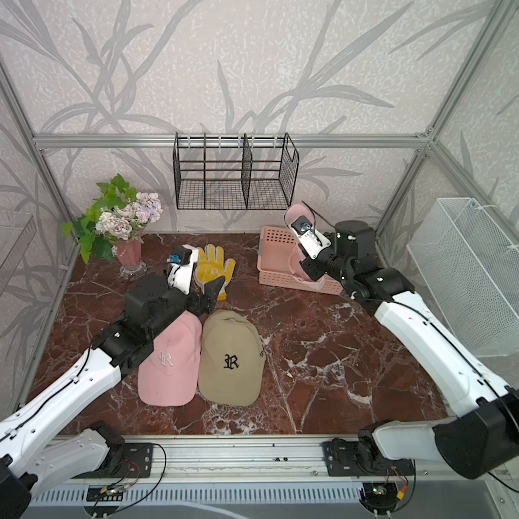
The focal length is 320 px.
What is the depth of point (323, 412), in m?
0.825
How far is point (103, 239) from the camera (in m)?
0.853
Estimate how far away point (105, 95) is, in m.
0.878
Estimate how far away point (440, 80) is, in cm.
85.3
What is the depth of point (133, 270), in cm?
108.2
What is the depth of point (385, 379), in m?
0.874
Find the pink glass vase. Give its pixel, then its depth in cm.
(132, 267), 107.1 cm
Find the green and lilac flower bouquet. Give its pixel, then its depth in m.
(119, 213), 0.866 m
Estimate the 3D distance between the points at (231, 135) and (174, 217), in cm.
39.0
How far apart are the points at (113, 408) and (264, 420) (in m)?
0.389
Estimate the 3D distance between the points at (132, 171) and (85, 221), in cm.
32.2
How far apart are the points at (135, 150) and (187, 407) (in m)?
0.772
